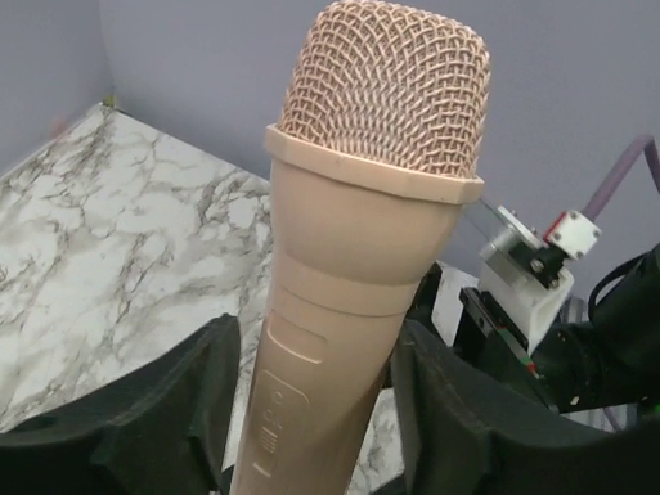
Estimate the distance between the camera and point [342, 237]. Report lengths in centimeters. A rough figure will do. Reply in plain English.
The depth is 11 cm.

Depth of point [98, 284] from the viewer (centimeters)? A rough figure will do. Reply in plain English.
Close to 57 cm.

Which is nearer in depth, point [330, 19] or point [299, 435]? Reply in plain English.
Point [330, 19].

Estimate how far from the lens point [593, 25] is. Report lengths in centimeters. A rough figure will do. Reply in plain English.
About 47 cm from the camera.

Which one is less deep in the scene, point [318, 197] or point [544, 181]? Reply in plain English.
Point [318, 197] is nearer.

